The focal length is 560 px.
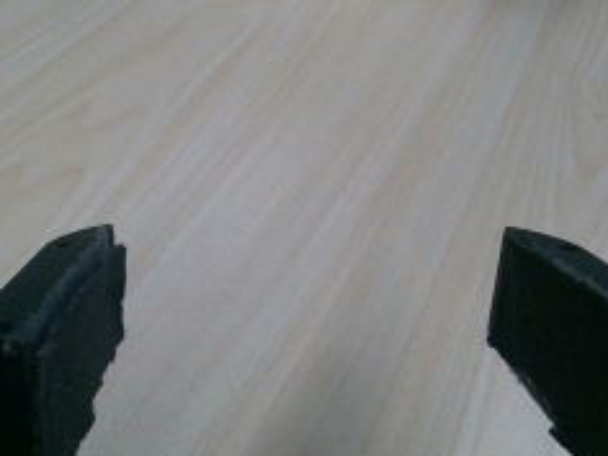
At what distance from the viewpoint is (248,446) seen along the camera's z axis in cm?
14.9

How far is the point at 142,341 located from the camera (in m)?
0.164

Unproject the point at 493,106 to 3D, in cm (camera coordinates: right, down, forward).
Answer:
(8.0, -5.2, 24.6)

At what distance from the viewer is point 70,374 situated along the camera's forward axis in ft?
0.248

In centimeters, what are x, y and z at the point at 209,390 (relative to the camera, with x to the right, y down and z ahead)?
(-2.7, 4.6, 15.7)

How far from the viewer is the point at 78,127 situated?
0.215m

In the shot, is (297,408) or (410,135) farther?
(410,135)

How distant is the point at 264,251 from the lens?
0.188 meters

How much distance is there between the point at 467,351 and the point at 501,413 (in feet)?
0.064

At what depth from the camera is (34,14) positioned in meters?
0.260

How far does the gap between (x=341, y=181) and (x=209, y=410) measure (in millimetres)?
98

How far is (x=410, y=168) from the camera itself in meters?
0.218

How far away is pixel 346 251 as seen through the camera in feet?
0.629

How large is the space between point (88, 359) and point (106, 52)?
20.0 centimetres

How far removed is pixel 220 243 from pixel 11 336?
0.408ft

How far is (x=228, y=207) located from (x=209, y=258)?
0.023 metres

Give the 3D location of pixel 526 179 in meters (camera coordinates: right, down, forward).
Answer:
(0.084, -0.019, 0.221)

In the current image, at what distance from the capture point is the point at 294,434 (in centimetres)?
15.2

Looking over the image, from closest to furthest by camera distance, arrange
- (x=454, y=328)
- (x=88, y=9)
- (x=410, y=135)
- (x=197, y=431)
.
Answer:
(x=197, y=431) < (x=454, y=328) < (x=410, y=135) < (x=88, y=9)

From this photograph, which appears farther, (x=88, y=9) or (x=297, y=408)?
(x=88, y=9)

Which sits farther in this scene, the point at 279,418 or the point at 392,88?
the point at 392,88

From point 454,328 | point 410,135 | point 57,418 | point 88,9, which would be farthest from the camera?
point 88,9
